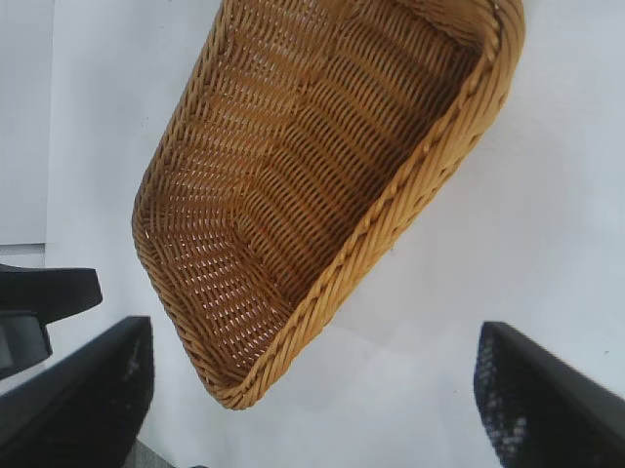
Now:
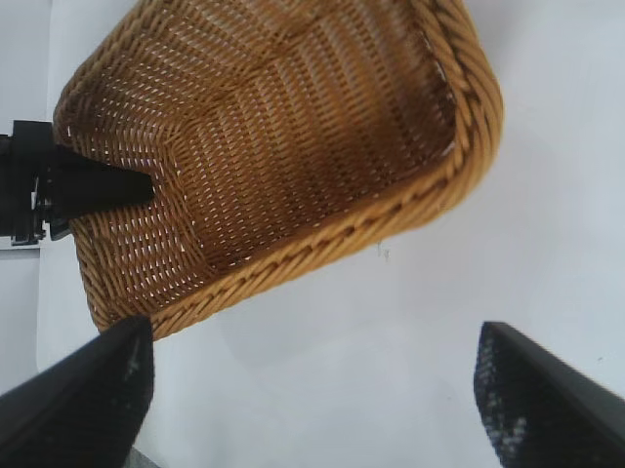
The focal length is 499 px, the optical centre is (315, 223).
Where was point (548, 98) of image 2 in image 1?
[554, 91]
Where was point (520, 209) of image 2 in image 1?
[526, 202]
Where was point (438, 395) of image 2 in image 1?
[443, 389]
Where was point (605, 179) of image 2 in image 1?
[612, 172]
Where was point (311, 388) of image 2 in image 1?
[315, 383]
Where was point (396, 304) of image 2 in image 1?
[401, 299]
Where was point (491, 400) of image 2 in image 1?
on the gripper
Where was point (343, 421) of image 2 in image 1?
[347, 416]
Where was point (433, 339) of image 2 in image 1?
[437, 334]
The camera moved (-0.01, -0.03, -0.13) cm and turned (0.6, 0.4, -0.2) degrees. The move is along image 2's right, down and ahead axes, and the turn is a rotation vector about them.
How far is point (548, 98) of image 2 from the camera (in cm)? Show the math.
Same point in image 1: (554, 91)
Lens distortion: small
With the camera's turn undone = (554, 91) rotated by (-0.6, -0.4, 0.2) degrees = (550, 98)
Shift in x = 550 - 548 = 2 px, too small to triangulate
Depth by eye ~ 26.9 cm
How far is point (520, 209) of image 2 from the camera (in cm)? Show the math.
Same point in image 1: (526, 202)
Lens distortion: small
With the camera's turn undone = (526, 202) rotated by (-0.6, -0.4, 0.2) degrees = (522, 208)
Shift in x = 522 - 520 = 2 px, too small to triangulate
Depth by eye ~ 27.4 cm
